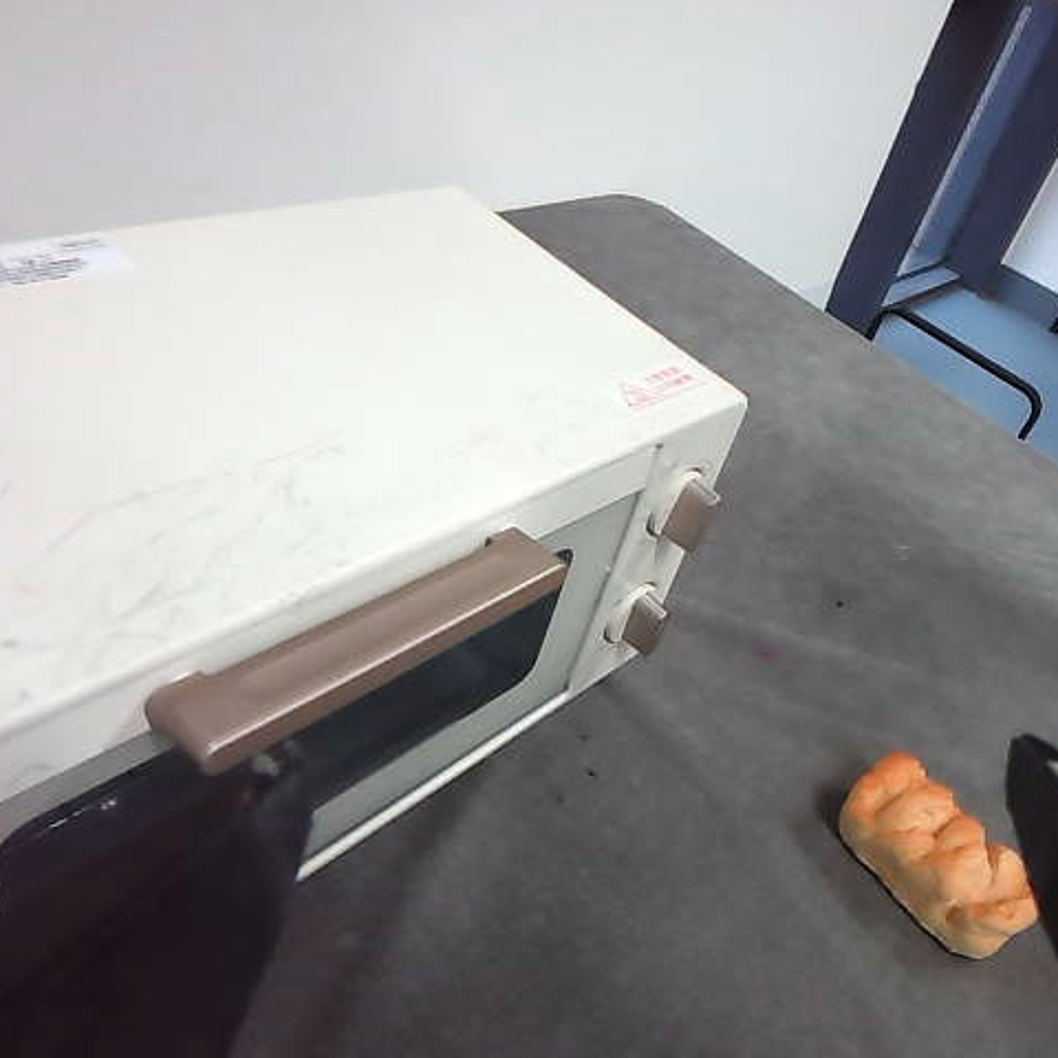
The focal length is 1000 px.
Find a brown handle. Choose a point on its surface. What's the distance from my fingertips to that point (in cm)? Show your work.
Where the fingertips would meet: at (670, 770), depth ≈ 12.3 cm
Brown handle: at (232, 715), depth ≈ 26.7 cm
Forward = object depth - fingertip depth = 26.7 - 12.3 = 14.4 cm
Right of the fingertips ≈ -11.5 cm
Down from the fingertips ≈ 2.0 cm
Straight-line distance = sqrt(forward^2 + right^2 + down^2) = sqrt(14.4^2 + (-11.5)^2 + 2.0^2) = 18.5 cm
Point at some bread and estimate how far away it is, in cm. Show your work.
Position in the image: (962, 887)
Edges: (898, 899), (976, 821)
Size in the image = sqrt((976 - 898)^2 + (899 - 821)^2) = 110 px
True size ≈ 5.6 cm
Distance from the camera = focal length * true size / size in the image = 1000 * 5.6 / 110 = 50.9 cm
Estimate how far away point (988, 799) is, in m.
0.60
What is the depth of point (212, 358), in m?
0.36
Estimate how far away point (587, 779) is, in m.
0.53
